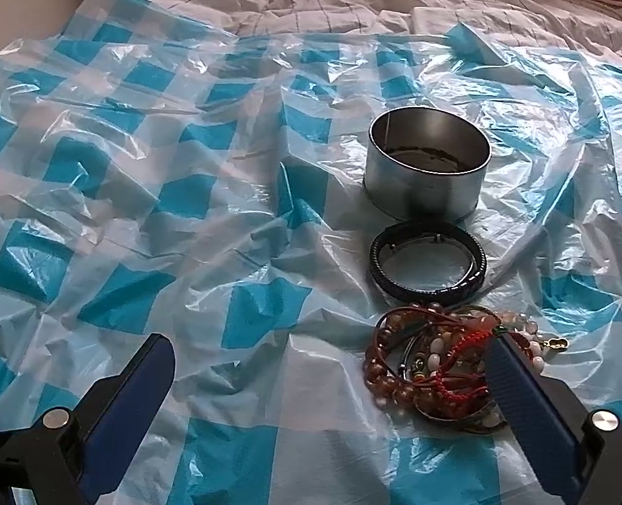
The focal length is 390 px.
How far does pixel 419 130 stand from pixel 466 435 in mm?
250

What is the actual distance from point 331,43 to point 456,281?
0.465 metres

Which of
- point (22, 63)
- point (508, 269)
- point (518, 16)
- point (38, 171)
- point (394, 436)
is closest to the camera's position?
point (394, 436)

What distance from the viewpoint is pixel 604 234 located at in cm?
24.8

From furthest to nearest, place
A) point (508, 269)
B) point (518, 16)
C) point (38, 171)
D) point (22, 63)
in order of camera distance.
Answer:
point (518, 16), point (22, 63), point (38, 171), point (508, 269)

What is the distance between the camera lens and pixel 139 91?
40.8cm

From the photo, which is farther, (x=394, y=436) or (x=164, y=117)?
(x=164, y=117)

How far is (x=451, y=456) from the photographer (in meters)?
0.159

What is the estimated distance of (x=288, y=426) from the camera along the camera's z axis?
0.178 meters

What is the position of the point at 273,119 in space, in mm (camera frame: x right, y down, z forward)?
(-38, -131, 367)

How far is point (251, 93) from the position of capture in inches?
16.83

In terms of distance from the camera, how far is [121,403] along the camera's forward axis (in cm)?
7.9

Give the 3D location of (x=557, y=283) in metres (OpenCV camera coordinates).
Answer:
(0.173, 0.024, 0.233)

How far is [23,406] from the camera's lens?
0.179 metres

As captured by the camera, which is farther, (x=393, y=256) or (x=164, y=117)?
(x=164, y=117)

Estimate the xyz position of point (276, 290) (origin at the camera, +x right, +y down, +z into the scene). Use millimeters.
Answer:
(-23, 25, 253)

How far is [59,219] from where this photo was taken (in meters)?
0.259

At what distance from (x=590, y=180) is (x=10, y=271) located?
475 mm

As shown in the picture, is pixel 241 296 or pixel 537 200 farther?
pixel 537 200

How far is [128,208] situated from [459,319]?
26.7 centimetres

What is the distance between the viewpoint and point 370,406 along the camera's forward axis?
0.608 feet

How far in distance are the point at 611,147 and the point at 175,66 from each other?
0.544 metres

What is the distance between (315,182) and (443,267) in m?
0.121
